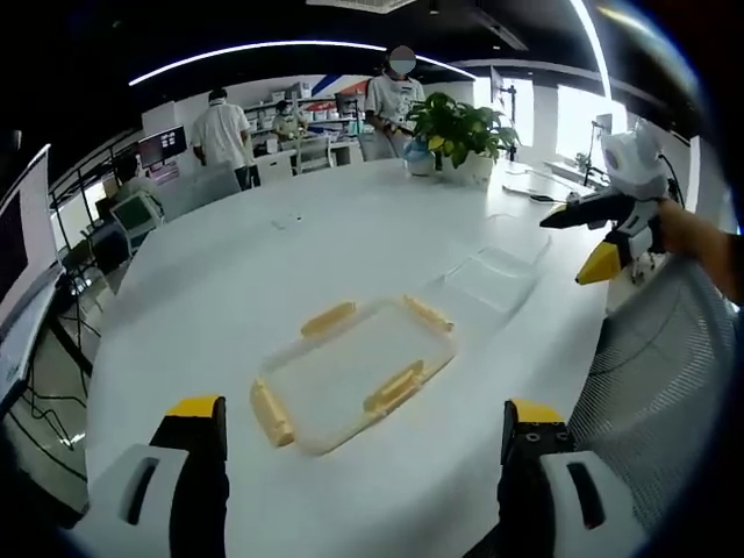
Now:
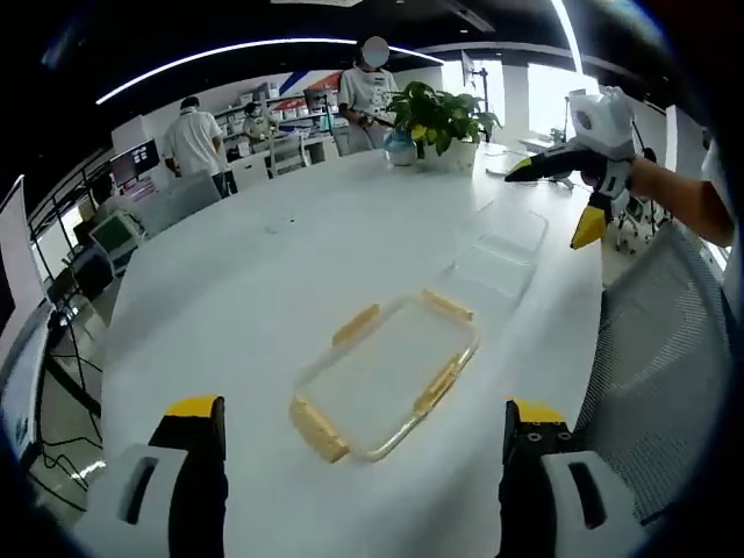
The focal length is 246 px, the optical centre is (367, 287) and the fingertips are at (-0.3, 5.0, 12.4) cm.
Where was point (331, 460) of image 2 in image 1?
[277, 446]
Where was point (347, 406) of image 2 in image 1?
[304, 396]
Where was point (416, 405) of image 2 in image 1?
[367, 404]
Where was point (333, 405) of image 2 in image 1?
[294, 394]
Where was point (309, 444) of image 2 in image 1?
[262, 427]
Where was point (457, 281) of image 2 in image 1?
[446, 292]
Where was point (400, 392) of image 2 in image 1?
[359, 391]
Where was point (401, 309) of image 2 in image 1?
[380, 312]
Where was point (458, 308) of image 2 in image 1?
[438, 318]
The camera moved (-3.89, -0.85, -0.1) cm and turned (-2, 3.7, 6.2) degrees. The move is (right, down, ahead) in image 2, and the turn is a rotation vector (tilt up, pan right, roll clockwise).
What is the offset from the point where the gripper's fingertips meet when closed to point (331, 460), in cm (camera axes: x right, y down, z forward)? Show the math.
Same point in image 1: (277, 446)
Lens distortion: too large to triangulate
Depth by eye ≈ 15.8 cm
Right of the camera ≈ -2.9 cm
Down from the camera ≈ 13.7 cm
Offset = (right, down, depth) - fingertips = (-2.9, 13.7, 15.8) - (-0.3, 5.0, 12.4) = (-2.6, 8.7, 3.4) cm
Between the fingers? no
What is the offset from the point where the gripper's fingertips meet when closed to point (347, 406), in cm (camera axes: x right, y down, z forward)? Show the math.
Same point in image 1: (304, 396)
Lens distortion: small
Without the rotation = (304, 396) rotated by (2, -3.7, -6.2) degrees = (300, 395)
Shift in x = 300 - 347 = -47 px
Pixels from centre = 300 - 367 = -67 px
Depth = (focal length × move right - pixels from centre × move ahead) / shift = (246 × (-3.89) - (-67) × (-0.1)) / (-47) = (-956.94 - 6.7) / (-47) = -963.64 / (-47) = 20.5 cm
Right of the camera ≈ -1.9 cm
Down from the camera ≈ 10.8 cm
Offset = (right, down, depth) - fingertips = (-1.9, 10.8, 20.5) - (-0.3, 5.0, 12.4) = (-1.6, 5.8, 8.1) cm
Between the fingers? no
